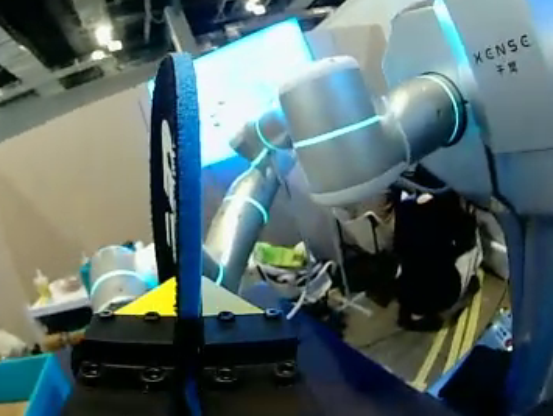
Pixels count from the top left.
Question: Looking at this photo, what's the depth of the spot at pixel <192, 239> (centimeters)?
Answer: I'd say 8 centimeters.

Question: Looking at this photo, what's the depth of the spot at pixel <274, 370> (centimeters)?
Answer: I'd say 8 centimeters.

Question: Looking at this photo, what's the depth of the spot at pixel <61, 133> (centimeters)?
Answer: I'd say 200 centimeters.

